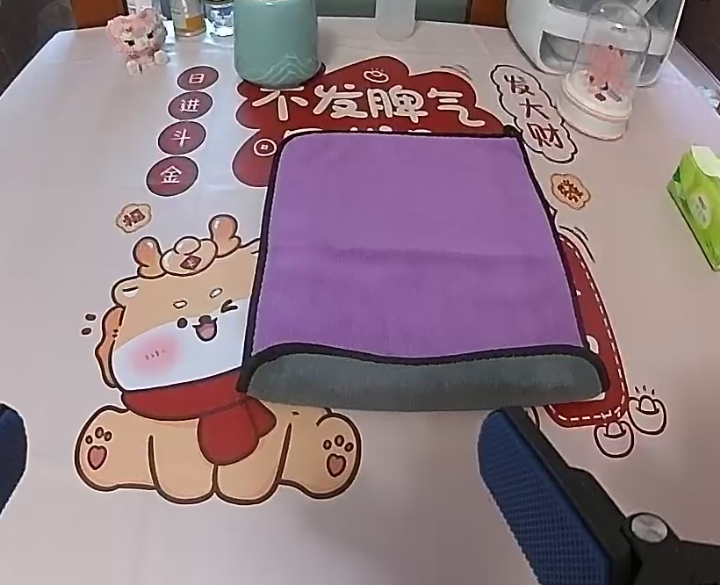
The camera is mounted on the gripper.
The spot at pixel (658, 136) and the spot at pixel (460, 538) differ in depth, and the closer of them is the spot at pixel (460, 538).
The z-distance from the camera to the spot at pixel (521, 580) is 33.2 cm.
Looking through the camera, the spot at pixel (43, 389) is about 37.5 cm away.
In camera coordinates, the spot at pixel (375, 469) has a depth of 37.5 cm.
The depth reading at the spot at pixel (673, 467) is 38.8 cm.
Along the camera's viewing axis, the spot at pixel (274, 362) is 39.3 cm out.
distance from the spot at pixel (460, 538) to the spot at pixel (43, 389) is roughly 33.8 cm
